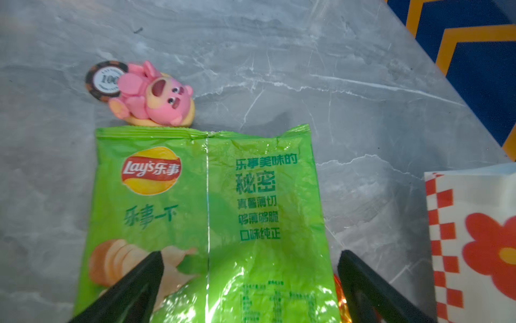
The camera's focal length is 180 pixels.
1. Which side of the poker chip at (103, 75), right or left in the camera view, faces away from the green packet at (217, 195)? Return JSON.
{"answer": "left"}
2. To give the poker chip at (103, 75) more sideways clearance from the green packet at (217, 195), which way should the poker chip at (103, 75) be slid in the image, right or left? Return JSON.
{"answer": "left"}
